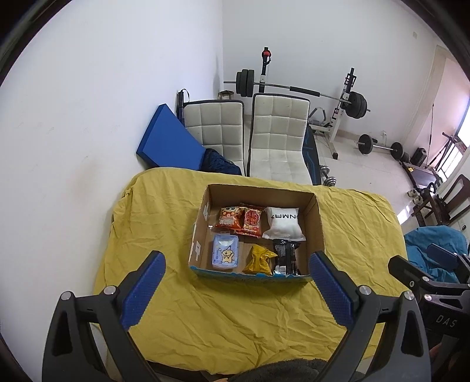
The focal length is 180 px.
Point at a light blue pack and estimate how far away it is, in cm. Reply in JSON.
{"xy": [225, 255], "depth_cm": 47.6}
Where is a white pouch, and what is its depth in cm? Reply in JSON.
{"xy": [283, 223], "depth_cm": 50.2}
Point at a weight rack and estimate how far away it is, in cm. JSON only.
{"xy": [346, 99], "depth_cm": 153.1}
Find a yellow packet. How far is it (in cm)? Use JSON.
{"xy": [259, 260], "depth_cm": 45.6}
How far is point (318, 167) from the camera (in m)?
1.610
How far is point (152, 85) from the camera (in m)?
0.633
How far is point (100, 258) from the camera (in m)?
0.472
